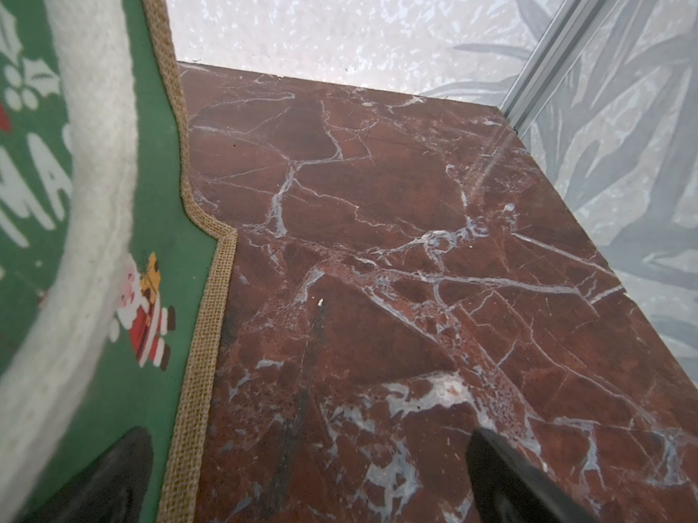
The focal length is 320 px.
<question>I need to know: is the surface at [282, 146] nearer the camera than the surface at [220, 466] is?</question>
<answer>No</answer>
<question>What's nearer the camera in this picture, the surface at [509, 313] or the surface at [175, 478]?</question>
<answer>The surface at [175, 478]</answer>
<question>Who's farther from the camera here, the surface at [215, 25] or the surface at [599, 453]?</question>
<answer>The surface at [215, 25]</answer>
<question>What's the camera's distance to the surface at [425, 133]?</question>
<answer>35.9 centimetres</answer>
